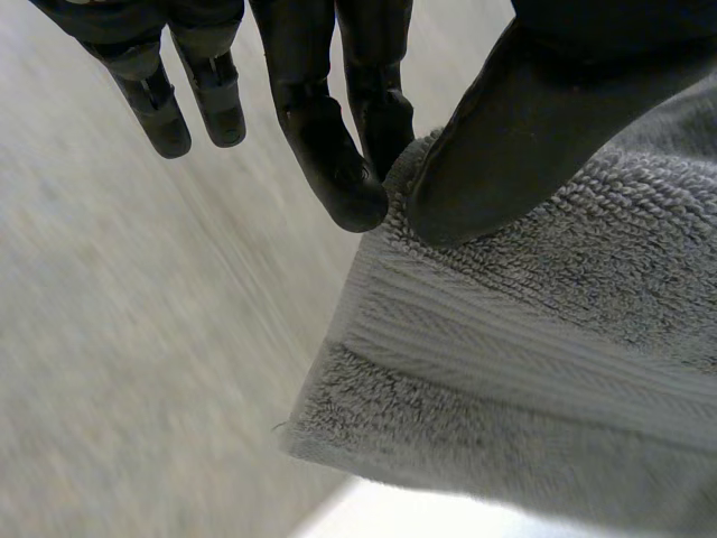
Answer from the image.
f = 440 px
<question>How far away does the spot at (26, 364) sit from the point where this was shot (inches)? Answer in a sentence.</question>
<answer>Looking through the camera, the spot at (26, 364) is about 17.8 in away.</answer>
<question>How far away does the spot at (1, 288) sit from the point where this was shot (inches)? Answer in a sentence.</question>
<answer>Looking through the camera, the spot at (1, 288) is about 18.1 in away.</answer>
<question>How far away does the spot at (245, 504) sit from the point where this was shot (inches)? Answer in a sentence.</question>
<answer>Looking through the camera, the spot at (245, 504) is about 19.8 in away.</answer>
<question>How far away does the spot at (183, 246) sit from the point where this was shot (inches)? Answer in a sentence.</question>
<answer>Looking through the camera, the spot at (183, 246) is about 21.3 in away.</answer>
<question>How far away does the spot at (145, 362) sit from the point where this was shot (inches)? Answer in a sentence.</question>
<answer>Looking through the camera, the spot at (145, 362) is about 19.5 in away.</answer>
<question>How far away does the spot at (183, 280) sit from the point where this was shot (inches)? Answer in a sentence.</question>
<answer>Looking through the camera, the spot at (183, 280) is about 20.9 in away.</answer>
